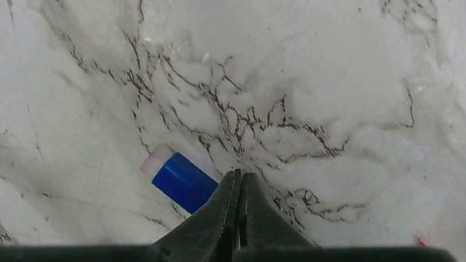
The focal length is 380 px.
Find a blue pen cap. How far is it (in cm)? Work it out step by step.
Pixel: (171, 172)
Opposite edges: (166, 193), (191, 162)
Span in pixels = sqrt((191 - 166)^2 + (193 - 162)^2) = 40 px
Real span: about 1.5 cm
Depth = focal length * real span / span in pixels = 380 * 1.5 / 40 = 14.2 cm
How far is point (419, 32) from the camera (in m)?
0.13
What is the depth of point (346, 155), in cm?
14.3
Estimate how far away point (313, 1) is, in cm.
13.2
